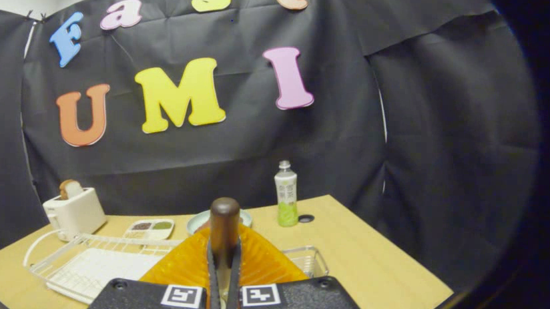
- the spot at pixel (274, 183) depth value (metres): 0.886
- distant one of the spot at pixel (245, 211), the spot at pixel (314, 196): spot at pixel (314, 196)
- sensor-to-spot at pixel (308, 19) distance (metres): 0.802
